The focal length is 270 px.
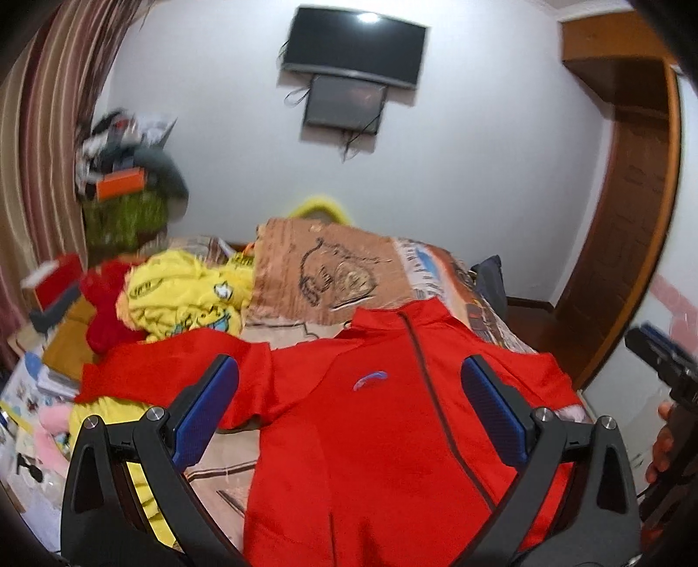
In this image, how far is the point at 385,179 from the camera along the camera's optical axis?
56.79 inches

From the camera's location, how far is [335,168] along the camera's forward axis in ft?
4.582

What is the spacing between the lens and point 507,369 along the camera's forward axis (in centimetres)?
45.5

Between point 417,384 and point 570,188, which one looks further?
point 570,188

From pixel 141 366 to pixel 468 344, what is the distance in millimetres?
613

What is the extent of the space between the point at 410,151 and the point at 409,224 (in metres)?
0.447

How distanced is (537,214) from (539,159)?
0.416m

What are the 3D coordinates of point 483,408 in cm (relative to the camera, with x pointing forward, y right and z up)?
(8.7, 5.3, -5.0)

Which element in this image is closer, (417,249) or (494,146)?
(417,249)

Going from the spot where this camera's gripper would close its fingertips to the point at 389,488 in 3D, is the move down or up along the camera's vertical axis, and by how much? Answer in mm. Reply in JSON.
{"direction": "down", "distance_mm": 201}

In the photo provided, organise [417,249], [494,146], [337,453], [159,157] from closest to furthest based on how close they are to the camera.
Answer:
1. [337,453]
2. [417,249]
3. [159,157]
4. [494,146]

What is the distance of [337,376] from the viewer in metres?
0.454

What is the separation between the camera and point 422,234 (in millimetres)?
1625

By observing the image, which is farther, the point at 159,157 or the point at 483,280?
the point at 483,280

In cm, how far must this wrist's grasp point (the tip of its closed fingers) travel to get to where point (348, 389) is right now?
32.2

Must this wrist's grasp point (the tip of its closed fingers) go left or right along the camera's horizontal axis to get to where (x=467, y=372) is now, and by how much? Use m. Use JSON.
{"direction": "right", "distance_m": 0.052}

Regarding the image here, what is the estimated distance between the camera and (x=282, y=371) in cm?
46.5

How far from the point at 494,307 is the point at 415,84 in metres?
1.432

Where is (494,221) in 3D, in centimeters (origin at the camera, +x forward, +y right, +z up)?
(159.4, 98.7, 40.3)

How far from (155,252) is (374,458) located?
1023 mm

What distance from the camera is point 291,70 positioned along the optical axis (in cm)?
108.6

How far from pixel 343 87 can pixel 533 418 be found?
1472mm

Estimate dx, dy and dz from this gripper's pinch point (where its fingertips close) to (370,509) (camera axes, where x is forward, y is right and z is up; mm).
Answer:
(78, 23, -211)

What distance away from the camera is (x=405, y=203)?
1.519m

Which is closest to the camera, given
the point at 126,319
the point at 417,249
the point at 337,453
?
the point at 337,453

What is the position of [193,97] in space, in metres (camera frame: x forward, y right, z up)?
(1.084, -0.898, 1.063)

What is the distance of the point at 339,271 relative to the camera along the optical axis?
711 millimetres
